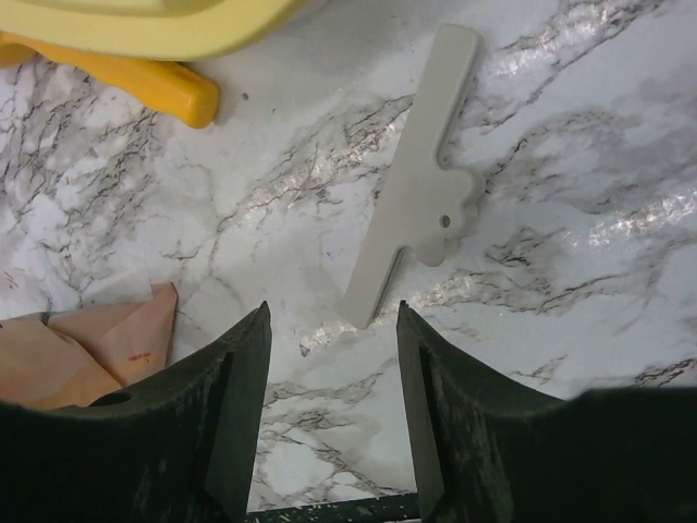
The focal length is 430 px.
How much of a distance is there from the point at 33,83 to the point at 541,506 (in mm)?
346

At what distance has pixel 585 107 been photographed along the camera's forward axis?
0.573 feet

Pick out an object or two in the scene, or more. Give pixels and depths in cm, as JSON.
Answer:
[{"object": "flat whitish strip", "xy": [418, 207], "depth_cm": 19.6}]

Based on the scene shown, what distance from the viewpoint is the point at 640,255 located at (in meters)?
0.183

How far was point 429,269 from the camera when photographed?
0.217m

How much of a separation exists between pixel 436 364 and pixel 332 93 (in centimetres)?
15.7

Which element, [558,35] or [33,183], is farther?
[33,183]

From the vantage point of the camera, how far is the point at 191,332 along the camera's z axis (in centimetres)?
28.5

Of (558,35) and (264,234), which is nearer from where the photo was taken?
(558,35)

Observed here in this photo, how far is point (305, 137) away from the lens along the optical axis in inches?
8.63

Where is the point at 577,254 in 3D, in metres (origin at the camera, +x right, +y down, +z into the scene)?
(0.102, -0.004, 0.192)

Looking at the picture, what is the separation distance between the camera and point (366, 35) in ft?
0.640

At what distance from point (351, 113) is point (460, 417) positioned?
17.0 cm

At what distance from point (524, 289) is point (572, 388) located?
0.056 metres

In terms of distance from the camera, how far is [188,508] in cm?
7.5

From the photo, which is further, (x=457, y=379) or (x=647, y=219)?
(x=647, y=219)

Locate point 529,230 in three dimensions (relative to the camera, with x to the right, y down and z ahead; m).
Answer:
(0.082, -0.015, 0.196)

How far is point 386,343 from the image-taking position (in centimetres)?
23.8
